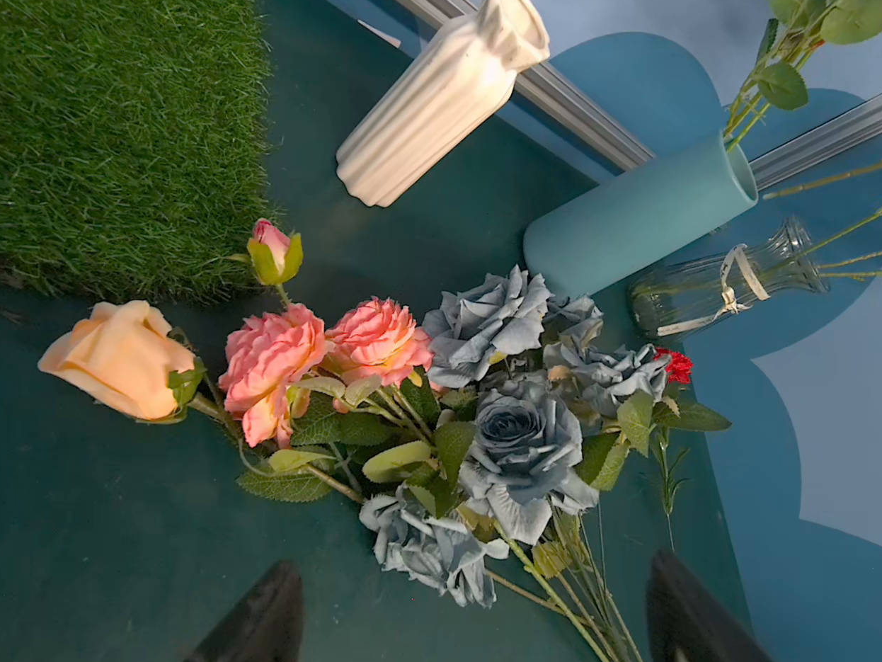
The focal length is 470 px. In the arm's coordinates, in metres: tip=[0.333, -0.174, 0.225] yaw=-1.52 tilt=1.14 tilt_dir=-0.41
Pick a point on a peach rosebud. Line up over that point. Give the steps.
Peach rosebud: pixel (117, 357)
Spot straight below the gripper: (177, 559)
Offset right in the picture ≈ -0.052 m
Offset up in the picture ≈ 0.072 m
Picture right, in the arm's axes = (cos(yaw), sin(yaw)) = (cos(-1.52), sin(-1.52)) = (0.051, -0.999)
Picture up, in the arm's axes = (-sin(yaw), cos(yaw)) = (0.999, 0.051)
Move = offset right × picture right + offset up × picture up = -0.052 × (0.051, -0.999) + 0.072 × (0.999, 0.051) = (0.069, 0.056) m
Goal = tip + move = (0.333, -0.174) + (0.069, 0.056) = (0.402, -0.118) m
Length of the move = √(0.069² + 0.056²) = 0.089 m
Already lined up (within 0.02 m)? 0.089 ≥ 0.02, so no
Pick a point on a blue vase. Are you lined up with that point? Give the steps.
Blue vase: pixel (640, 216)
Spot straight below the gripper: (177, 559)
Offset right in the picture ≈ 0.274 m
Offset up in the picture ≈ 0.249 m
Picture right, in the arm's axes = (cos(yaw), sin(yaw)) = (cos(-1.52), sin(-1.52)) = (0.051, -0.999)
Picture up, in the arm's axes = (-sin(yaw), cos(yaw)) = (0.999, 0.051)
Move = offset right × picture right + offset up × picture up = 0.274 × (0.051, -0.999) + 0.249 × (0.999, 0.051) = (0.263, -0.261) m
Goal = tip + move = (0.333, -0.174) + (0.263, -0.261) = (0.596, -0.435) m
Length of the move = √(0.263² + (-0.261)²) = 0.371 m
Lined up (within 0.02 m)? 0.371 ≥ 0.02, so no
